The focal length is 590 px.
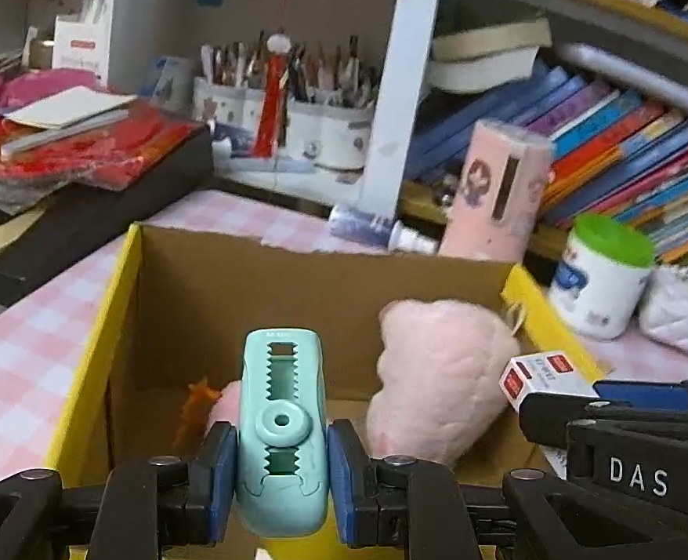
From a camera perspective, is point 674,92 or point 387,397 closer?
point 387,397

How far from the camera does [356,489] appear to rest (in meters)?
0.10

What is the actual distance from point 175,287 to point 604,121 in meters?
0.54

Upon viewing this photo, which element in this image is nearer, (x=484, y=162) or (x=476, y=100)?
(x=484, y=162)

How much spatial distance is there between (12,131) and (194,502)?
62.9 centimetres

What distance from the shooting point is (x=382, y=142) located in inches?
24.42

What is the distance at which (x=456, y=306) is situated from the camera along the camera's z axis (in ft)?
1.06

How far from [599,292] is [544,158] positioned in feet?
0.45

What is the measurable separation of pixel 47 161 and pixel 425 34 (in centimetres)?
40.3

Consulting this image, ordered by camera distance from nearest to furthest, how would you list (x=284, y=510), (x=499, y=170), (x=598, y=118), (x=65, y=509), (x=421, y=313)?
(x=65, y=509), (x=284, y=510), (x=421, y=313), (x=499, y=170), (x=598, y=118)

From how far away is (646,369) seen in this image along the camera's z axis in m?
0.52

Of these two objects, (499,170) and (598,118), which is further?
(598,118)

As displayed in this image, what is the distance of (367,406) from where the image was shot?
14.91 inches

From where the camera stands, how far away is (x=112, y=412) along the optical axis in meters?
0.26

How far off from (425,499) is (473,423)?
0.764 ft

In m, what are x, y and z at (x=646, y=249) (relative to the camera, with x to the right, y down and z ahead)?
(0.304, -0.031, 0.531)

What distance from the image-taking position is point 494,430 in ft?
1.15

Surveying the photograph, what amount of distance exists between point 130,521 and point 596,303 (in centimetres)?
53.3

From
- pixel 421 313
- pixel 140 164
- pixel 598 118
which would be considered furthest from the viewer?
pixel 598 118

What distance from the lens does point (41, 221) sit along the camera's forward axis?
49.3cm

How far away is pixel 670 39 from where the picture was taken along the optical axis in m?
0.59

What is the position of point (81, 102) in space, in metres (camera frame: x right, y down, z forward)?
(-0.327, -0.227, 0.662)

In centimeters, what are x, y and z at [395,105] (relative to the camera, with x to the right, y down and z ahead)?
(5.6, -18.4, 60.1)
